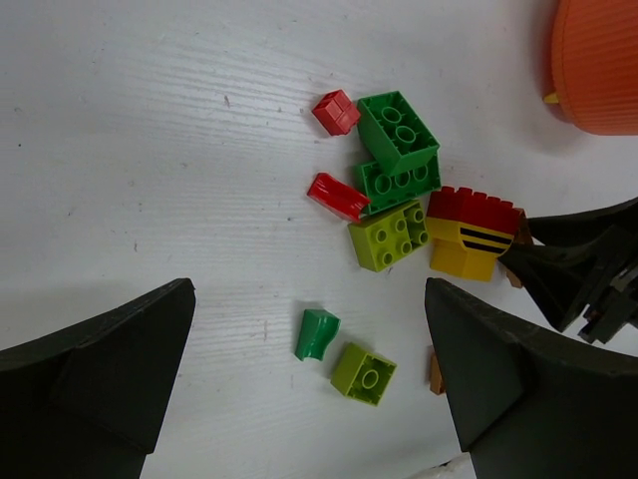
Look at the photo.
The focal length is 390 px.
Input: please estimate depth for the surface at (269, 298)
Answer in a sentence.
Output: From the look of it, the surface at (269, 298) is 0.236 metres from the camera.
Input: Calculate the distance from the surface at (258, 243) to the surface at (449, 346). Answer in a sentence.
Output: In the real scene, the surface at (258, 243) and the surface at (449, 346) are separated by 0.133 metres, point to point.
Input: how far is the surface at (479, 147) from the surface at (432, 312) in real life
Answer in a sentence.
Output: The real-world distance between the surface at (432, 312) and the surface at (479, 147) is approximately 0.208 metres.
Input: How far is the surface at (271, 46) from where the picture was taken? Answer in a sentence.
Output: From the lens, the surface at (271, 46) is about 0.211 metres away.
